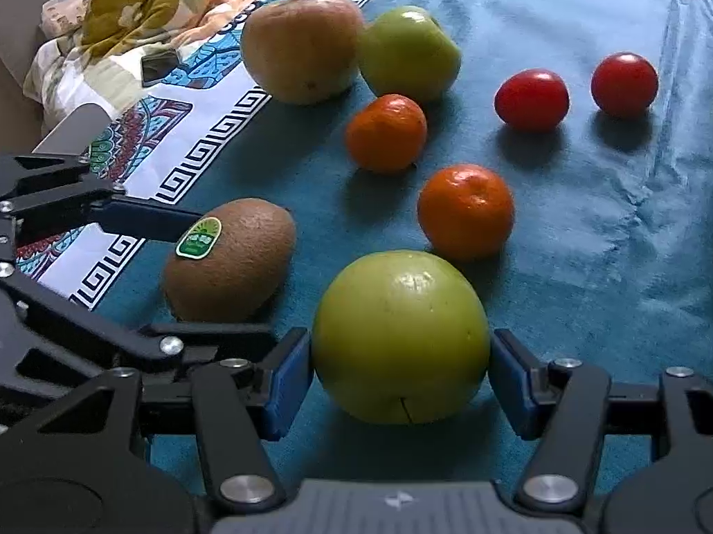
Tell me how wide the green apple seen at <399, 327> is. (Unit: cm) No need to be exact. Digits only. 5
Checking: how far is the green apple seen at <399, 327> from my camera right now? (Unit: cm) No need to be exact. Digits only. 12
